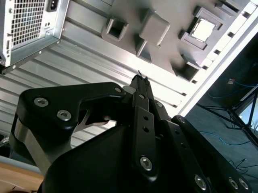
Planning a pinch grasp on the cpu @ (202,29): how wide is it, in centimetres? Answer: 3.5 centimetres
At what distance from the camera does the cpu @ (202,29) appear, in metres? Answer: 0.298 metres
